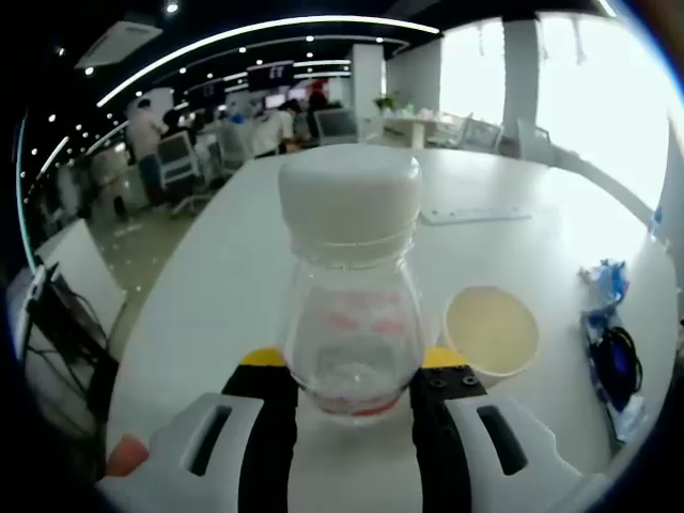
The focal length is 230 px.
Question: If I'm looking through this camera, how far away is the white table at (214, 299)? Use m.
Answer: 0.238 m

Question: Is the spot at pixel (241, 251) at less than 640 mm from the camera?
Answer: yes

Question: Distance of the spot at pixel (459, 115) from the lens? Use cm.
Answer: 266.6 cm

